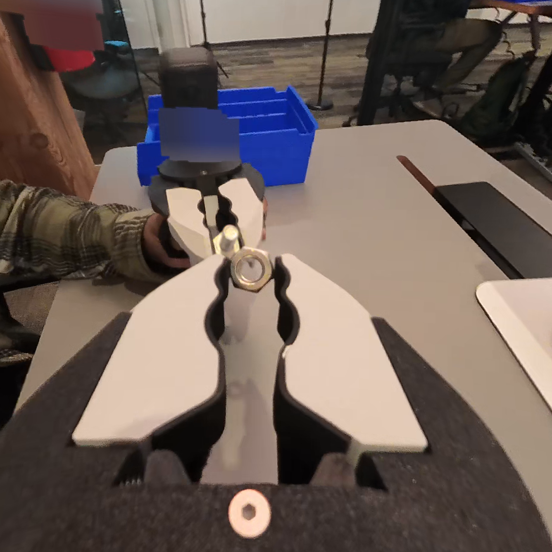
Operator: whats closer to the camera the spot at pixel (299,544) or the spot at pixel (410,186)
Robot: the spot at pixel (299,544)
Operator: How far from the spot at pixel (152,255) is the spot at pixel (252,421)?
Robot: ~0.202 meters
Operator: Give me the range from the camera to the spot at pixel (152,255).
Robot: ~0.357 meters
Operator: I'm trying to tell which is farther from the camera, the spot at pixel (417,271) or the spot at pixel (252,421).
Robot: the spot at pixel (417,271)
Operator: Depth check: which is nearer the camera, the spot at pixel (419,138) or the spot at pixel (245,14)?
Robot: the spot at pixel (419,138)
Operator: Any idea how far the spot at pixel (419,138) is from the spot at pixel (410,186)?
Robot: ~0.207 meters
